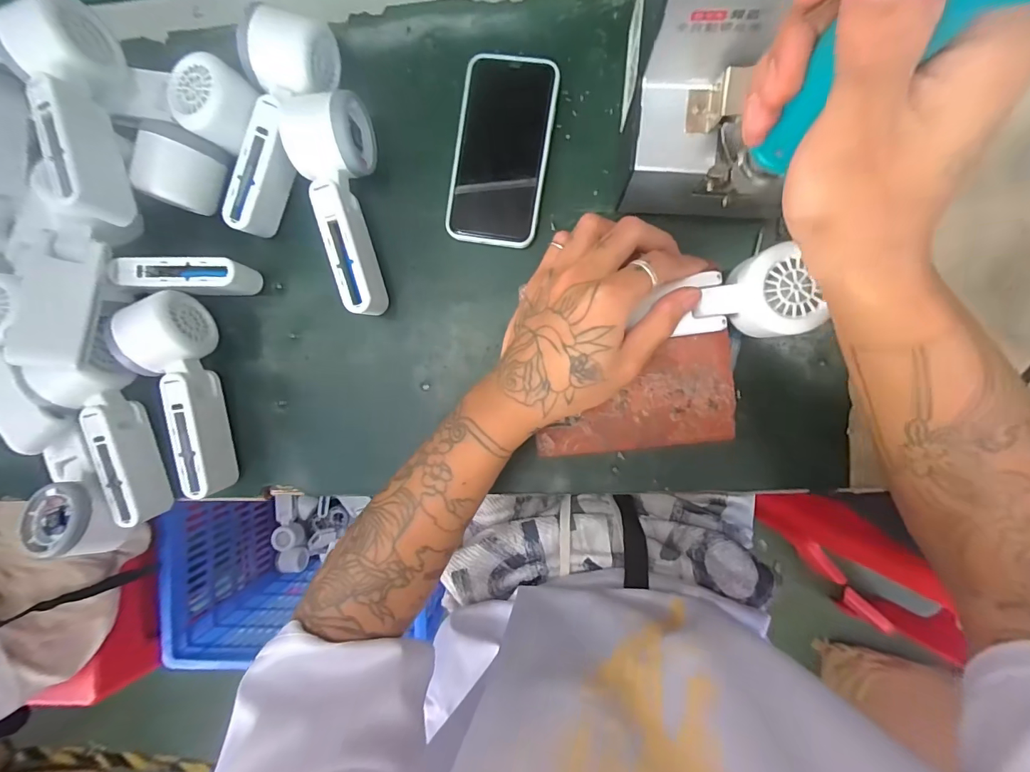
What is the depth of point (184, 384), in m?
0.331
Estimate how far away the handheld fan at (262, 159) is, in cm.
34.3
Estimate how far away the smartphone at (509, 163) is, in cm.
34.9
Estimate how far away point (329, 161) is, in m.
0.314
